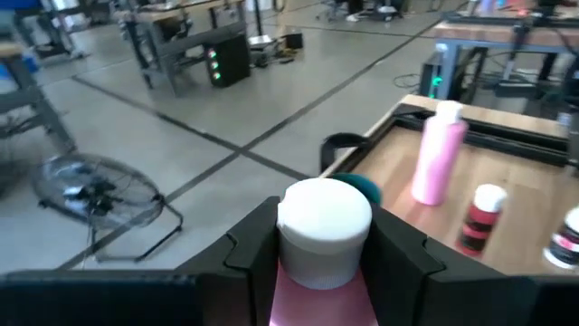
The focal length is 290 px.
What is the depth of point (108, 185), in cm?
134.5
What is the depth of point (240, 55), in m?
3.59
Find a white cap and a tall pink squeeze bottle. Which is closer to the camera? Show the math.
White cap: pixel (489, 194), depth ~ 33.9 cm
Tall pink squeeze bottle: pixel (445, 126), depth ~ 39.2 cm
Depths: 33.9 < 39.2
Answer: white cap
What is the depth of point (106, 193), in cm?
134.9
